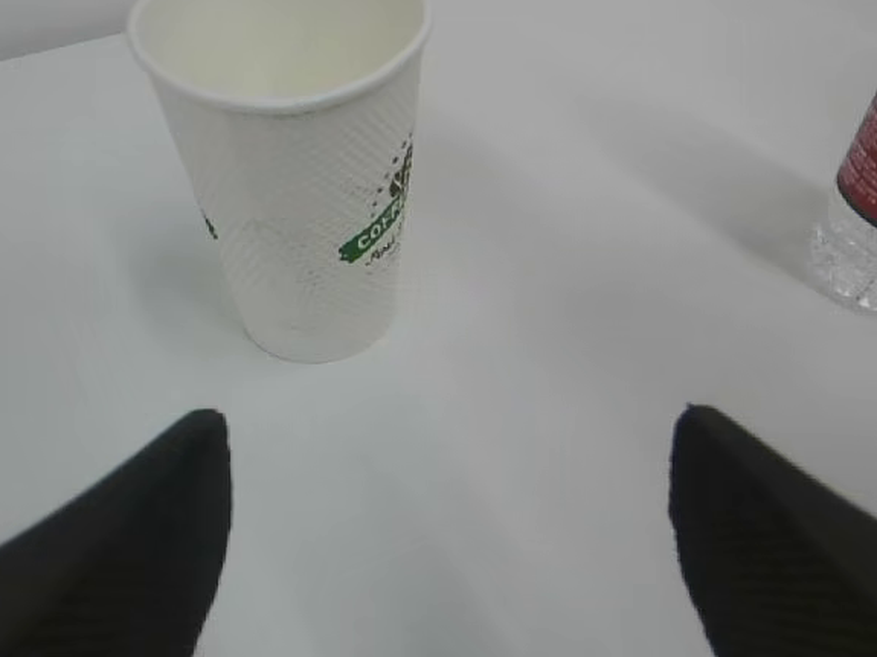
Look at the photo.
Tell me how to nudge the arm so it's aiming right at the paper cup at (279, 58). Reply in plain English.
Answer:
The end effector points straight at the paper cup at (279, 58) after shifting 5.7 cm to the left and 5.0 cm up.
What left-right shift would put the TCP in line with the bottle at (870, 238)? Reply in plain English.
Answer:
The lateral move that lines the hand up with the bottle at (870, 238) is 14.8 cm to the right.
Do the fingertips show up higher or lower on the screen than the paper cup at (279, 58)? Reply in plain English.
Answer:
The fingertips are lower in the frame.
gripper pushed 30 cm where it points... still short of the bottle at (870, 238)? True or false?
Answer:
false
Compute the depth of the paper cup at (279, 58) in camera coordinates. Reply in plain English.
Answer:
In camera coordinates, the paper cup at (279, 58) has a depth of 25.5 cm.
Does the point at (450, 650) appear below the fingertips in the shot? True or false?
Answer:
True.
